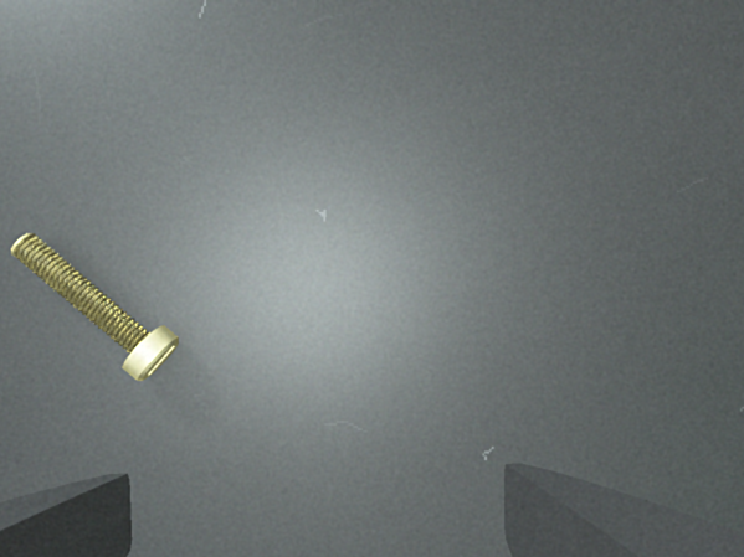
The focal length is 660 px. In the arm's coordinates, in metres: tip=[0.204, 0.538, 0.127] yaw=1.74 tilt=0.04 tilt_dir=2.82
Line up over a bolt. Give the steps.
Bolt: at (98, 308)
Spot straight below the gripper: (327, 450)
Error right in the picture: about -0.058 m
Error up in the picture: about 0.041 m
Picture right, in the arm's axes = (cos(yaw), sin(yaw)) = (cos(1.74), sin(1.74)) = (-0.168, 0.986)
Picture up, in the arm's axes = (-sin(yaw), cos(yaw)) = (-0.986, -0.168)
Move = error right * picture right + error up * picture up = -0.058 * (-0.168, 0.986) + 0.041 * (-0.986, -0.168) = (-0.031, -0.064) m
New position = tip + move = (0.204, 0.538) + (-0.031, -0.064) = (0.173, 0.474) m
Distance to move = sqrt((-0.031)^2 + (-0.064)^2) = 0.071 m
Lined up already (within 0.02 m)? 0.071 >= 0.02, so no
